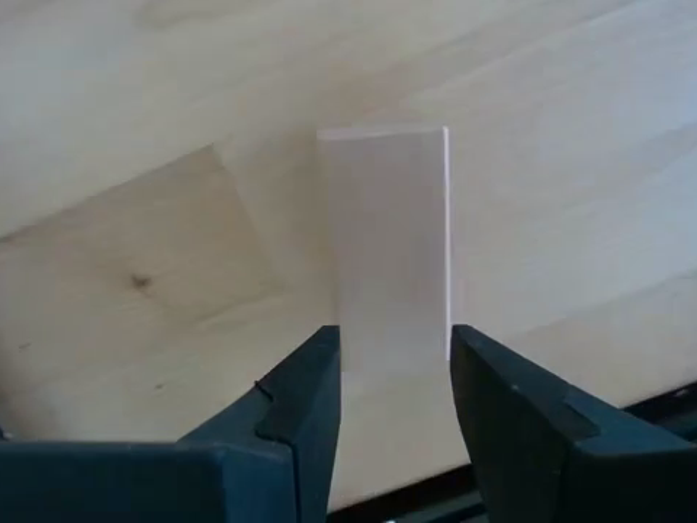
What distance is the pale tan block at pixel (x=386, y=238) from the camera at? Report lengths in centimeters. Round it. 15
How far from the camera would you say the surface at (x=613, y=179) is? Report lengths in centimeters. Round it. 15
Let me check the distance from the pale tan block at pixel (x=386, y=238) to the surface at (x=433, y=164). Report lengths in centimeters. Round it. 3
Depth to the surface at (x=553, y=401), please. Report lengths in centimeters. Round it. 7
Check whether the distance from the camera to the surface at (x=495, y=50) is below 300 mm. Yes
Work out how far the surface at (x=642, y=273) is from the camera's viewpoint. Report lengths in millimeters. 162
